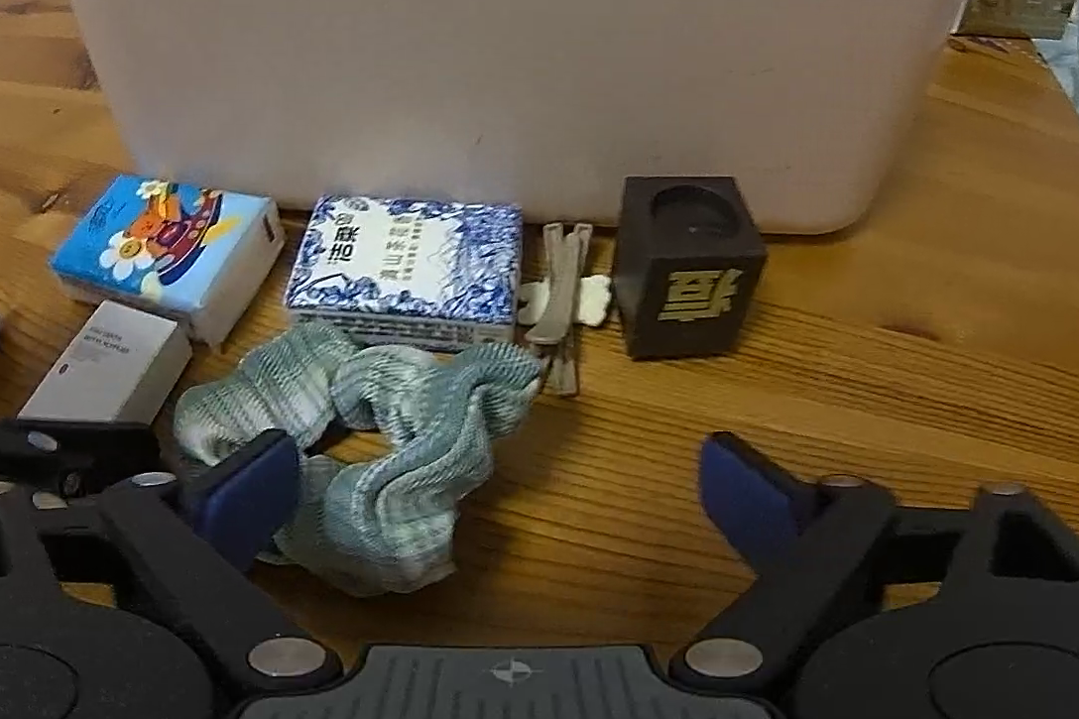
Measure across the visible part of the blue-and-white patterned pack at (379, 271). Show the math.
Actual size ≈ 6.4 cm
Opposite edges: (294, 266), (517, 281)
Size in the image = √((517 − 294)² + (281 − 266)²) = 224 px
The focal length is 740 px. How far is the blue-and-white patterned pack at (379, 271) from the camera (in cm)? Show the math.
Depth = focal length × actual size ÷ size in the image = 740 × 6.4 ÷ 224 = 21.1 cm
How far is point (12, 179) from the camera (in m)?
0.272
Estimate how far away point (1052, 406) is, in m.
0.203
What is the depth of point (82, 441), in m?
0.148
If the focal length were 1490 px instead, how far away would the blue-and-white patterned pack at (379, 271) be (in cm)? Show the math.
Depth = focal length × actual size ÷ size in the image = 1490 × 6.4 ÷ 224 = 42.6 cm
